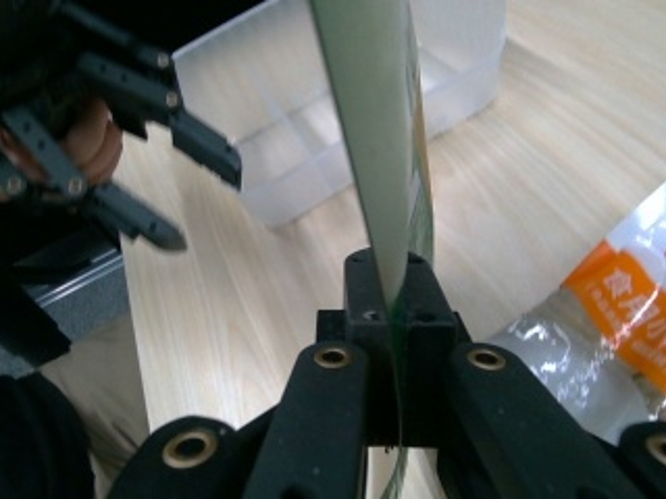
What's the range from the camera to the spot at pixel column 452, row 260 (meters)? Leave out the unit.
0.289
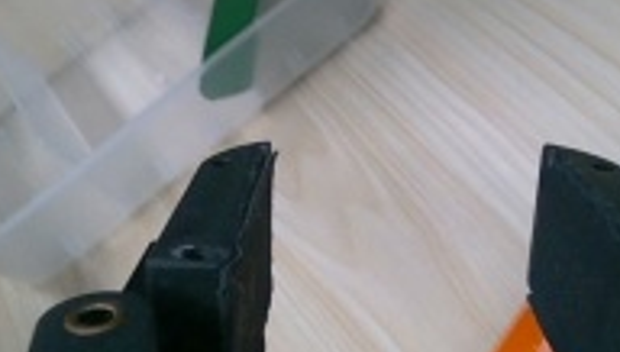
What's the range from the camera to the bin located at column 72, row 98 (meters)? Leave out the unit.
0.377
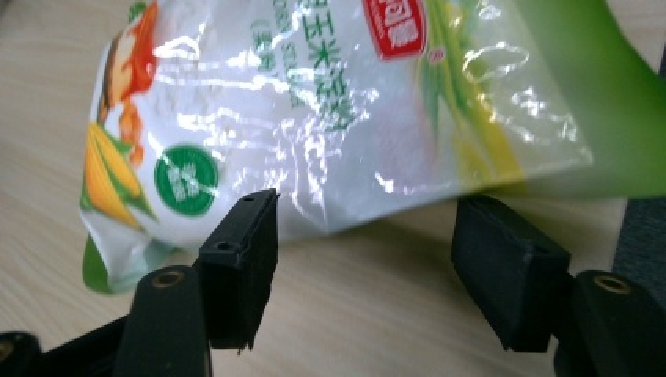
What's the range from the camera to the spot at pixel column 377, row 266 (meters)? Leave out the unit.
0.129
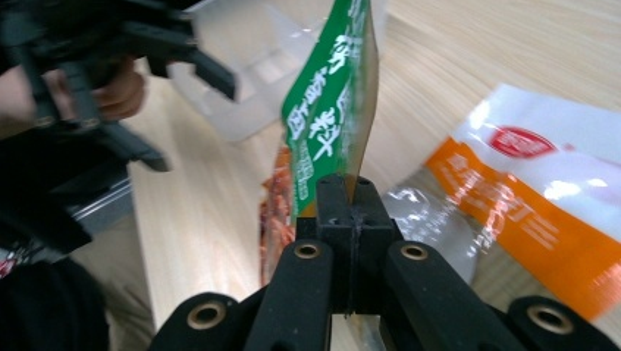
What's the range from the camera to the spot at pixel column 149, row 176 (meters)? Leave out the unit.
0.360
